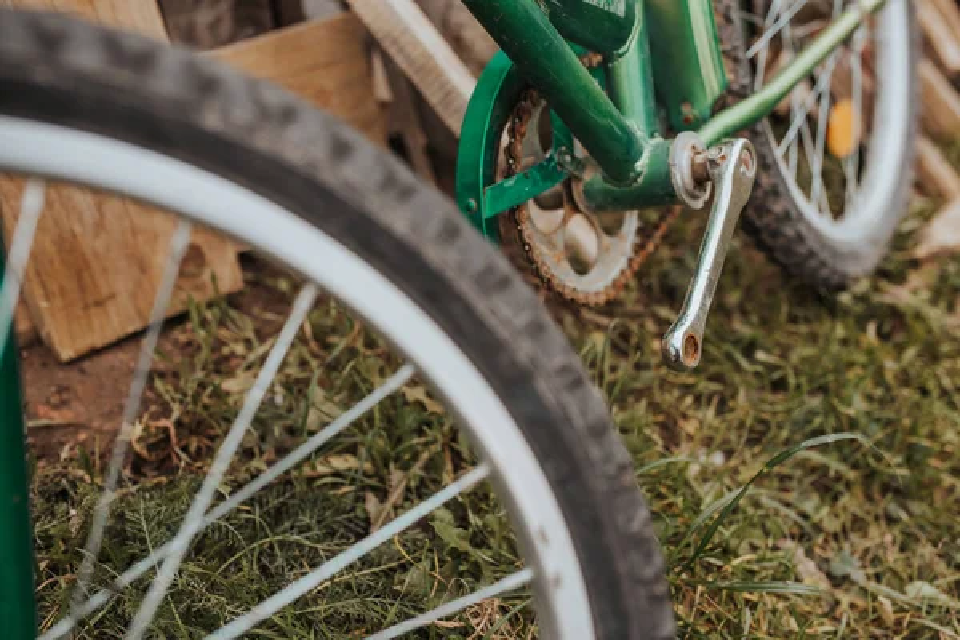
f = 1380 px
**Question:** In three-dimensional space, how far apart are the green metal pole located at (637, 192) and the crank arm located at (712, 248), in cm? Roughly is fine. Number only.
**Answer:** 8

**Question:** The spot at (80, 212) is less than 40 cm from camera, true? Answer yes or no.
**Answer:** no

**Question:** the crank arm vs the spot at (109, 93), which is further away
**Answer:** crank arm

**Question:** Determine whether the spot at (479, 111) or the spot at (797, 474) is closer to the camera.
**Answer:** spot at (479, 111)

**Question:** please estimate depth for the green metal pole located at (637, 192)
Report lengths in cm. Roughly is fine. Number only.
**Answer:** 99

